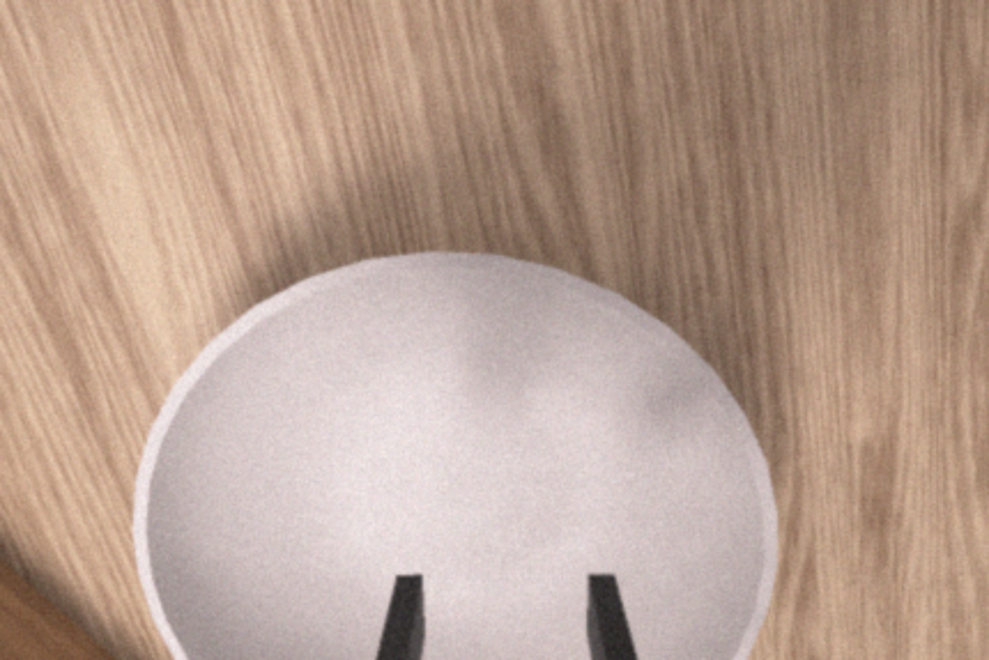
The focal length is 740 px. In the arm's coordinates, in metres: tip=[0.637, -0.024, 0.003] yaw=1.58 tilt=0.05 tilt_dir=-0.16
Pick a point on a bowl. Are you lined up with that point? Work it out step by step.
Bowl: pixel (465, 490)
Where the gripper would land: (505, 470)
Offset right in the image ≈ -0.011 m
Offset up in the image ≈ -0.006 m
Image right, in the arm's axes = (cos(yaw), sin(yaw)) = (cos(1.58), sin(1.58)) = (-0.009, 1.000)
Image up, in the arm's axes = (-sin(yaw), cos(yaw)) = (-1.000, -0.009)
Move = offset right * image right + offset up * image up = -0.011 * (-0.009, 1.000) + (-0.006) * (-1.000, -0.009) = (0.006, -0.011) m
New position = tip + move = (0.637, -0.024) + (0.006, -0.011) = (0.643, -0.035) m
Distance to move = sqrt(0.006^2 + (-0.011)^2) = 0.013 m
Lined up (within 0.02 m)? 0.013 < 0.02, so yes
